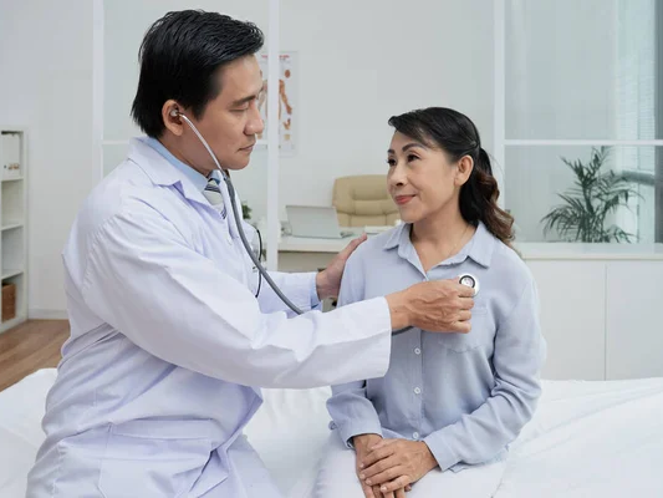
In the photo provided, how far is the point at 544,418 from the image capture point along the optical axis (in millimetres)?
2177

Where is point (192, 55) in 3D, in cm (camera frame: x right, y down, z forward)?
(-24, -33, 159)

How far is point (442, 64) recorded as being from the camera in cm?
711

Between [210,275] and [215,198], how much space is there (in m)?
0.30

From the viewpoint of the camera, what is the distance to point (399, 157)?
194 centimetres

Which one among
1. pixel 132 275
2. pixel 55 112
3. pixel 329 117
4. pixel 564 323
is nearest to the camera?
pixel 132 275

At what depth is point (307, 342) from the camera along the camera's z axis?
59.5 inches

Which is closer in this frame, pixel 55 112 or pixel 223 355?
pixel 223 355

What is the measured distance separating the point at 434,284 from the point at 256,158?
305cm

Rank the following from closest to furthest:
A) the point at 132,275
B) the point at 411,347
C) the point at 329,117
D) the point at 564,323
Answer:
the point at 132,275, the point at 411,347, the point at 564,323, the point at 329,117

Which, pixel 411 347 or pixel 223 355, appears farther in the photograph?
pixel 411 347

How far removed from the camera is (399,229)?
2013 millimetres

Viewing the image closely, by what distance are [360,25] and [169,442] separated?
594 cm

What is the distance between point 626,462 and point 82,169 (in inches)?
193

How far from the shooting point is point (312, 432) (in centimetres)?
212

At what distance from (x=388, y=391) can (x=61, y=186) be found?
4.70 m

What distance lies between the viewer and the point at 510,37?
425 centimetres

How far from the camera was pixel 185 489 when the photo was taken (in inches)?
62.1

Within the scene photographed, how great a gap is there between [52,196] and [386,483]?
490 cm

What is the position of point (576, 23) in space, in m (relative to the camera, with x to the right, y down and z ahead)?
(1.12, -1.03, 4.22)

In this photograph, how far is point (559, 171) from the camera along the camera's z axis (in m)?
4.26

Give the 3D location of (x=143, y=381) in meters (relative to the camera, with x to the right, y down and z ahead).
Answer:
(-0.32, 0.22, 1.56)

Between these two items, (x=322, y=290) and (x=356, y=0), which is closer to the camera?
(x=322, y=290)
